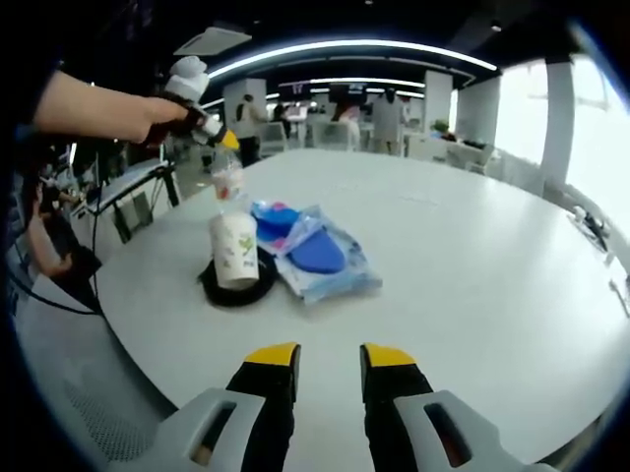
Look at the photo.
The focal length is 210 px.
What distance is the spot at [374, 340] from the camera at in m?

Approximately 0.201 meters

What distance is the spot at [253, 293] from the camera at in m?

Approximately 0.245 meters

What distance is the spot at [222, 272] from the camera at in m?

Approximately 0.223 meters

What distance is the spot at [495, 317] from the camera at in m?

Approximately 0.202 meters

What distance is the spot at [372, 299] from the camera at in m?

Approximately 0.248 meters

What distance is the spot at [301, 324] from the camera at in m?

Approximately 0.220 meters

